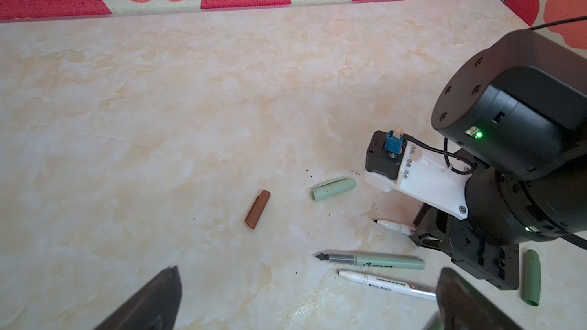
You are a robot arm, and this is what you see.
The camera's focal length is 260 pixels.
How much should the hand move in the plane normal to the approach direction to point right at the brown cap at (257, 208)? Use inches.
left by 2 in and down by 5 in

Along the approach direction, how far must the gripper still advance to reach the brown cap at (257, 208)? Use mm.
about 169 mm

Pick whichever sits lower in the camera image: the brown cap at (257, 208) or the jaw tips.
the jaw tips

